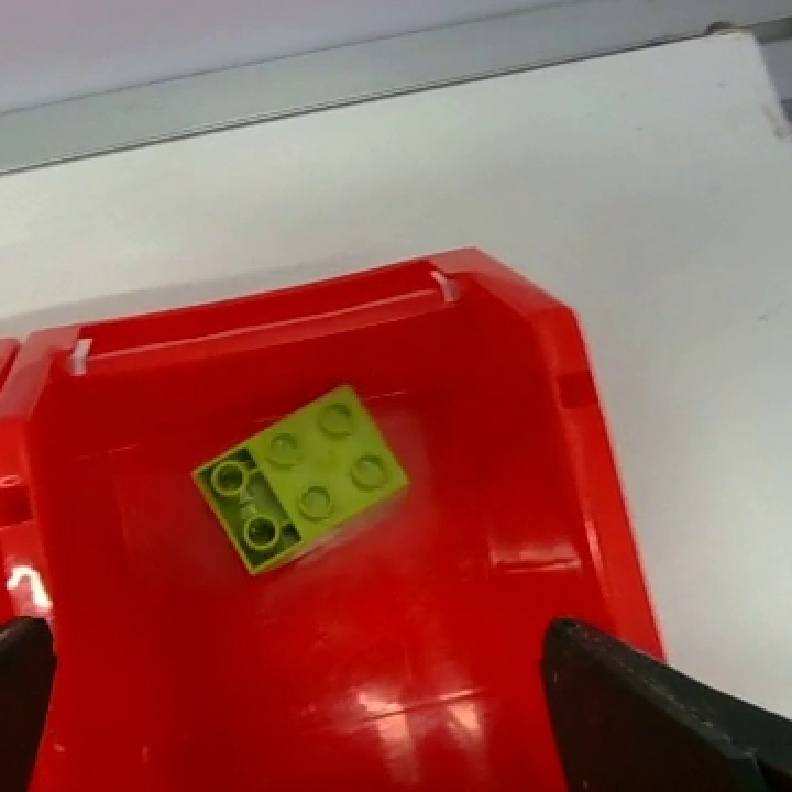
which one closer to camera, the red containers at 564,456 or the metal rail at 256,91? the red containers
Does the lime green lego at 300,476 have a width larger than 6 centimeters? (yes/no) no
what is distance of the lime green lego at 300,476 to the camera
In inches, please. roughly 8.7 inches
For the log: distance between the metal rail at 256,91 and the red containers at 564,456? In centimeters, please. roughly 17.6 centimeters
